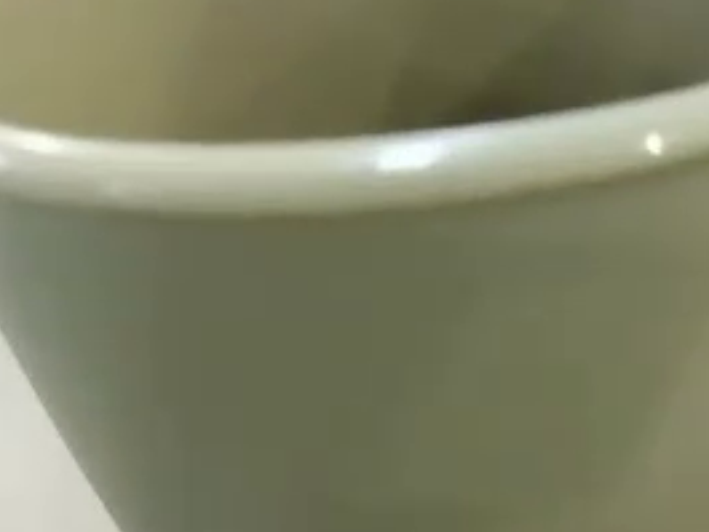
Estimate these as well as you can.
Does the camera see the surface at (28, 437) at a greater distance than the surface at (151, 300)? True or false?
true
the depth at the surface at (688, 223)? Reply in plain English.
The camera sees the surface at (688, 223) at a depth of 4.7 cm.
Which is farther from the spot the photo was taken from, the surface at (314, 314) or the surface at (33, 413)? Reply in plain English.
As for the surface at (314, 314) and the surface at (33, 413), the farther away is the surface at (33, 413).
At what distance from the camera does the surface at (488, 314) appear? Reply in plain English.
As far as I can tell, the surface at (488, 314) is 4.9 cm from the camera.
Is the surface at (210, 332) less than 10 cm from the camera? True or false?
true
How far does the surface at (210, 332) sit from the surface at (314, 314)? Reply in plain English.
Taking depth into account, the surface at (314, 314) and the surface at (210, 332) are 0.6 cm apart.
